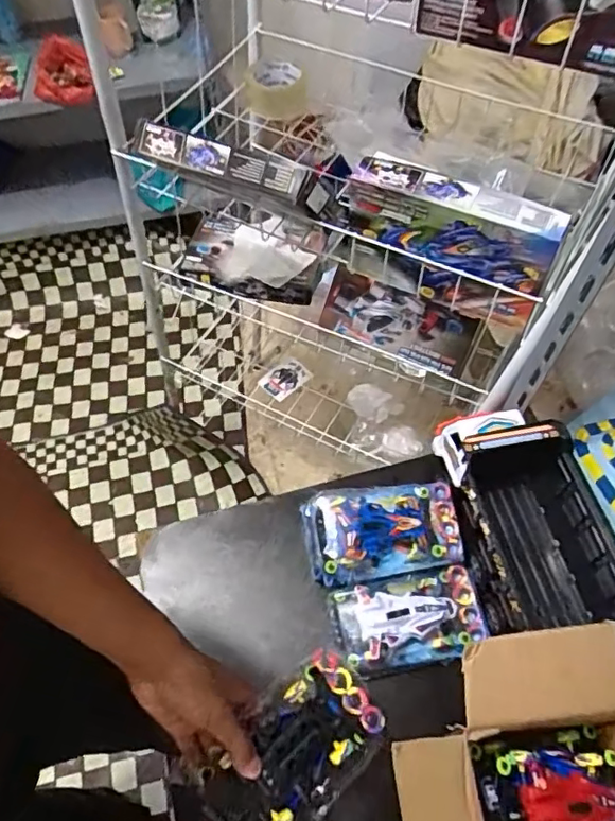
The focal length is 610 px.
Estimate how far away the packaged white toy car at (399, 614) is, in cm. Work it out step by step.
Edge pixels: (337, 638), (480, 608)
Real span ≈ 16.8 cm
Span in the image = √((480 − 337)² + (638 − 608)²) = 146 px
Depth = focal length × real span / span in the image = 610 × 16.8 / 146 = 70.2 cm
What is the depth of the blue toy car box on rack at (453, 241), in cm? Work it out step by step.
Edge pixels: (337, 196), (546, 274)
Real span ≈ 25.6 cm
Span in the image = √((546 − 337)² + (274 − 196)²) = 223 px
Depth = focal length × real span / span in the image = 610 × 25.6 / 223 = 70.0 cm
